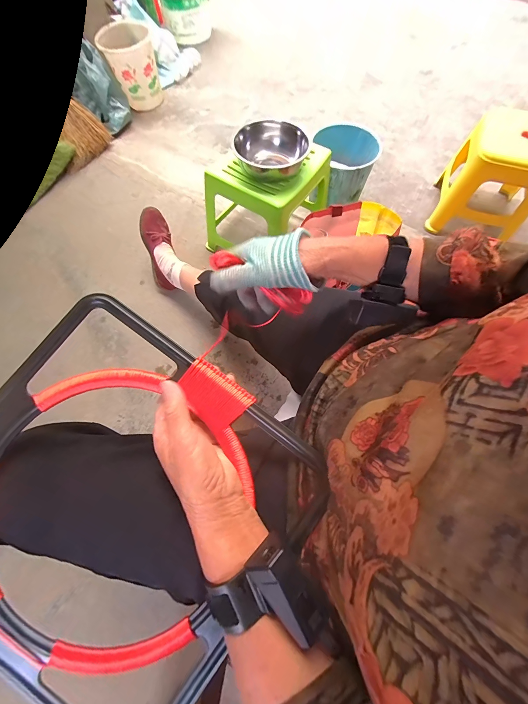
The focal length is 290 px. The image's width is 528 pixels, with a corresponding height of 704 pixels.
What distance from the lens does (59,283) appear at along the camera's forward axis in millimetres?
957

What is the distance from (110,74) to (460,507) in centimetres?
182.0

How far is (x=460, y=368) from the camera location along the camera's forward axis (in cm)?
18.3

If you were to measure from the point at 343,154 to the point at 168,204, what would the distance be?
0.67m

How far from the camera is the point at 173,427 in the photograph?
26.0 centimetres

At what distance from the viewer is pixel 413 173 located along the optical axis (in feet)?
3.67

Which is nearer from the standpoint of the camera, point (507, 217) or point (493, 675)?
point (493, 675)

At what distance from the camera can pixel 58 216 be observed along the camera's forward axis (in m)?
1.11

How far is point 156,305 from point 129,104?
111.5 cm

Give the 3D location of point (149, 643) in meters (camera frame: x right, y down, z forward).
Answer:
(-0.108, 0.275, 0.273)

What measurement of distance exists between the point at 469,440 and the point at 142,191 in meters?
1.34

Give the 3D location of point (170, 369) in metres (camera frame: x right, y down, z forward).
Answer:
(-0.282, 0.052, 0.877)

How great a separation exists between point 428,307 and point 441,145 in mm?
1233

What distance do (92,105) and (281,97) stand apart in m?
0.81

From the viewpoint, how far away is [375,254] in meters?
0.32

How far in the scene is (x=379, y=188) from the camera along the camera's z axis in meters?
1.13

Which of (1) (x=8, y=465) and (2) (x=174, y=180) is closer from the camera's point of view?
(1) (x=8, y=465)

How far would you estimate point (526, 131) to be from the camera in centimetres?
82.4

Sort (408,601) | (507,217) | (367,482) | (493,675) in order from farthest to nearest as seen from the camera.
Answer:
1. (507,217)
2. (367,482)
3. (408,601)
4. (493,675)

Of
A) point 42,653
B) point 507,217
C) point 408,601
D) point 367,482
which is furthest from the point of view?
point 507,217

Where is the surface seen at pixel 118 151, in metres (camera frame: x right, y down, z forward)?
(-0.615, -0.848, 1.224)

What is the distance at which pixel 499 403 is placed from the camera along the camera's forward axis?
0.16 metres

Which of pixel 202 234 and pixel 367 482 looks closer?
pixel 367 482
